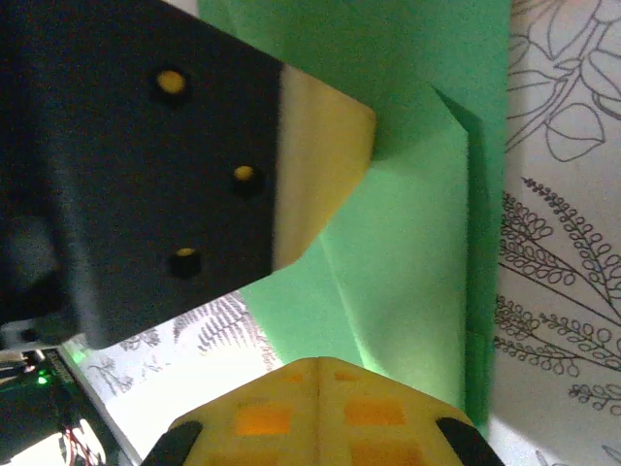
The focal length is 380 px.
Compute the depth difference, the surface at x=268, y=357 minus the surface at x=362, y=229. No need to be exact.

by 4 cm

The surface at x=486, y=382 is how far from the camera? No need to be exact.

Somewhere near 9 cm.

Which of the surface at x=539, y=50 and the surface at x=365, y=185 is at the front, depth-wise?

The surface at x=539, y=50, it seems.

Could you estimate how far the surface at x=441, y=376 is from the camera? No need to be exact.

9 cm.

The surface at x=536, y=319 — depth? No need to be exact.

That's 8 cm.

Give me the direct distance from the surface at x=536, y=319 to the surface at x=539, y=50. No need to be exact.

Around 5 cm.

